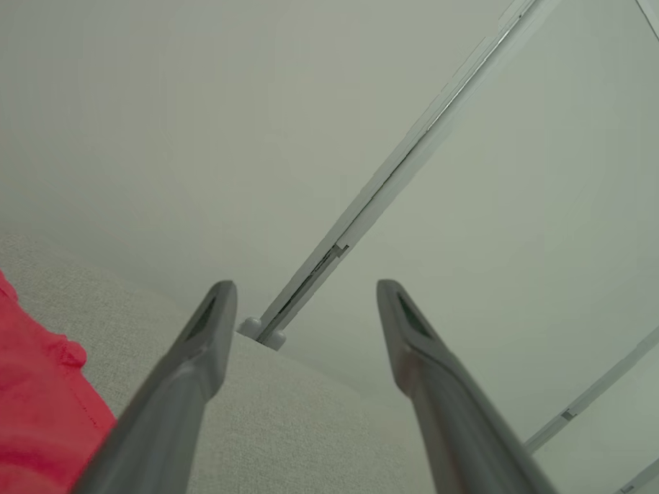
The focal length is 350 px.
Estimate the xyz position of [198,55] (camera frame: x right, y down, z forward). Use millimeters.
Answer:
(-218, -320, 589)

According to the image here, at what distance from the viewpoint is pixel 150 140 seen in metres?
0.619

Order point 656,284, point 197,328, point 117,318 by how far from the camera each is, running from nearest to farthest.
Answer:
point 197,328
point 117,318
point 656,284

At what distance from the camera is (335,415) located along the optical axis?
0.443 m

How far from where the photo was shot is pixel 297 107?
65.8 centimetres

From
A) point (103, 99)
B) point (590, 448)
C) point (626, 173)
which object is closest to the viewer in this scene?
point (103, 99)

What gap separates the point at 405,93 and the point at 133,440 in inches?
28.99

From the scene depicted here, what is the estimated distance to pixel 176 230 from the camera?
68.8 cm

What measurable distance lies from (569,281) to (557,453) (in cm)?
70.3

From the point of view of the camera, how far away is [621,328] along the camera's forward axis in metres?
1.101

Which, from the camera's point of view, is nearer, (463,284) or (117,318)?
(117,318)

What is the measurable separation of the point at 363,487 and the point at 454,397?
362 millimetres

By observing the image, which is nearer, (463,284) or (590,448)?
(463,284)

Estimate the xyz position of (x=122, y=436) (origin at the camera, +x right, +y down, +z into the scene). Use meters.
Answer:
(-0.037, 0.034, 0.059)

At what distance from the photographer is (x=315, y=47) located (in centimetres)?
62.7

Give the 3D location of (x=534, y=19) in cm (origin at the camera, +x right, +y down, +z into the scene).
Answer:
(38.4, -42.6, 68.1)

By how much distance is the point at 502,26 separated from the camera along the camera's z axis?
2.237 ft

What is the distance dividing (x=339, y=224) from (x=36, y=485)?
0.664 meters

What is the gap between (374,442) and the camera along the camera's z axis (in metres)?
0.448

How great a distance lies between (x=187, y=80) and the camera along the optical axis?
59.9 centimetres

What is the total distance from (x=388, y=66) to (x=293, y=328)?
584 mm

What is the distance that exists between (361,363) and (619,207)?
76.6 cm

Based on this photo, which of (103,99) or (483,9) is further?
(483,9)
